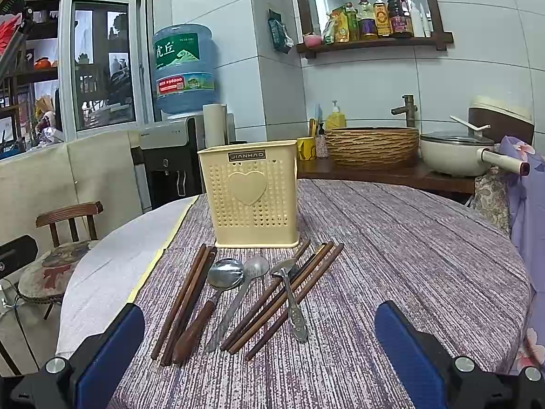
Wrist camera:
(1) Width of the cream perforated utensil holder please. I need it in cm. A rough figure will do. Leave out the unit.
Solution: 13
(2) Please compute the straight-line distance between the small metal spoon at 225,275 and the cream perforated utensil holder at 251,180. I need it in cm. A rough figure will do. Leave out the unit.
Solution: 14
(3) Can you see whether the small metal spoon at 225,275 or the cream perforated utensil holder is farther from the camera?
Solution: cream perforated utensil holder
